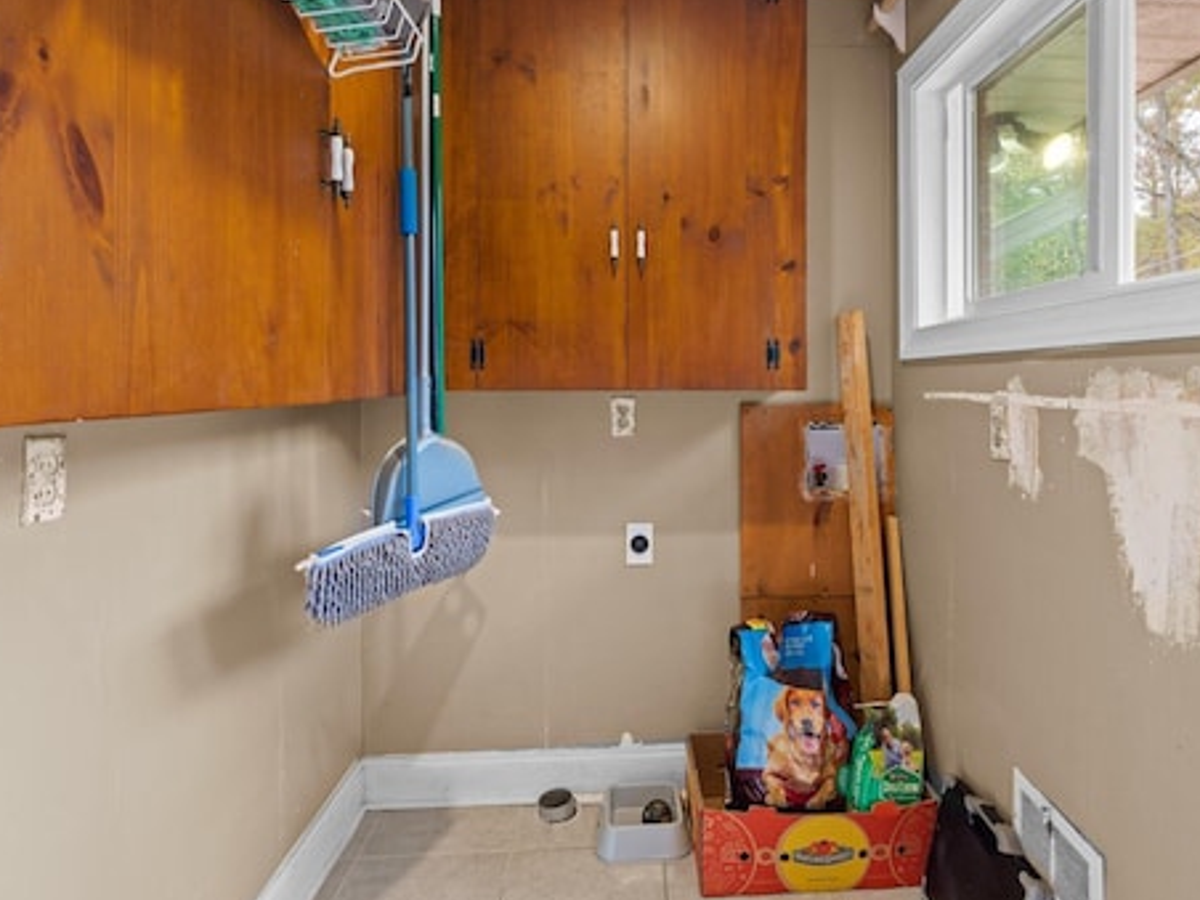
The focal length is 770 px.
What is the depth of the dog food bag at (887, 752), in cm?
174.6
